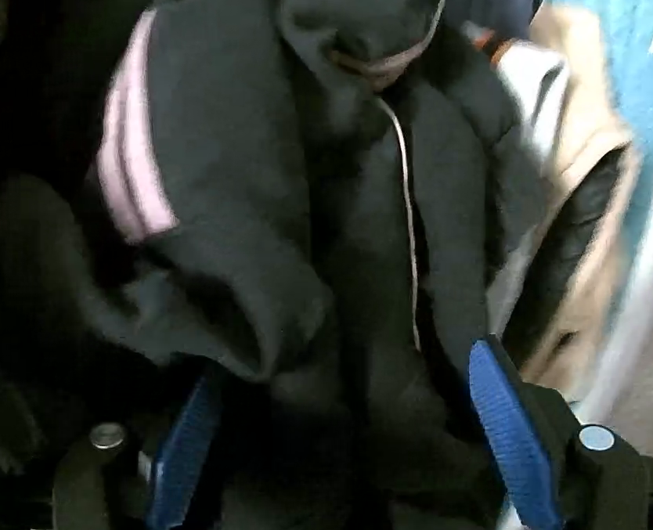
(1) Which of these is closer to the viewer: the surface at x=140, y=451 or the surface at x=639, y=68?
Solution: surface at x=140, y=451
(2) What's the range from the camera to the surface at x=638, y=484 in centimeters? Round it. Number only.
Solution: 6
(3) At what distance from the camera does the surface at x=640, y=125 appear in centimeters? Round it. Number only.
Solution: 20
